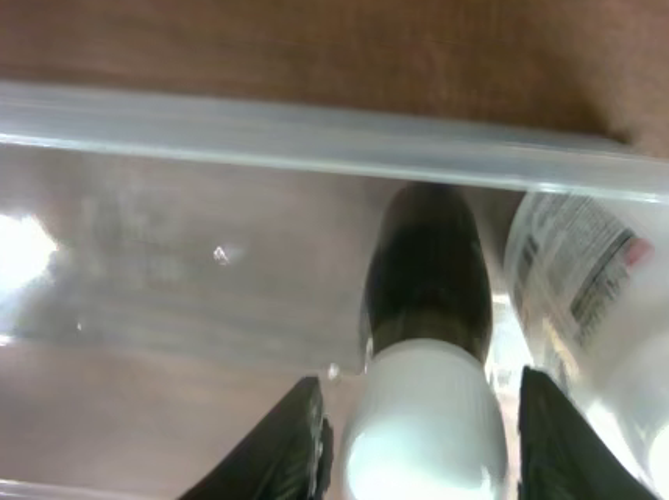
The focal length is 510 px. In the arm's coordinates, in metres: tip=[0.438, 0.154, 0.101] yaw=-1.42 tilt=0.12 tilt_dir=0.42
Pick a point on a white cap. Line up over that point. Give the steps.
White cap: pixel (424, 438)
Where the gripper would land: (400, 403)
Offset right in the picture ≈ 0.004 m
Offset up in the picture ≈ 0.006 m (measured parallel to the ground, though from here the point appears below the landing spot)
Picture right, in the arm's axes = (cos(yaw), sin(yaw)) = (cos(-1.42), sin(-1.42)) = (0.150, -0.989)
Picture up, in the arm's axes = (-sin(yaw), cos(yaw)) = (0.989, 0.150)
Move = offset right × picture right + offset up × picture up = 0.004 × (0.150, -0.989) + 0.006 × (0.989, 0.150) = (0.007, -0.003) m
New position = tip + move = (0.438, 0.154) + (0.007, -0.003) = (0.445, 0.151) m
Length of the move = √(0.007² + (-0.003)²) = 0.008 m
Lined up already (within 0.02 m)? 0.008 < 0.02, so yes
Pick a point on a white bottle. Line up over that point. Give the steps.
White bottle: pixel (652, 299)
Where the gripper would land: (400, 403)
Offset right in the picture ≈ 0.048 m
Offset up in the picture ≈ 0.017 m
Picture right, in the arm's axes = (cos(yaw), sin(yaw)) = (cos(-1.42), sin(-1.42)) = (0.150, -0.989)
Picture up, in the arm's axes = (-sin(yaw), cos(yaw)) = (0.989, 0.150)
Move = offset right × picture right + offset up × picture up = 0.048 × (0.150, -0.989) + 0.017 × (0.989, 0.150) = (0.024, -0.045) m
New position = tip + move = (0.438, 0.154) + (0.024, -0.045) = (0.462, 0.109) m
Length of the move = √(0.024² + (-0.045)²) = 0.051 m
Lined up already (within 0.02 m)? 0.051 ≥ 0.02, so no
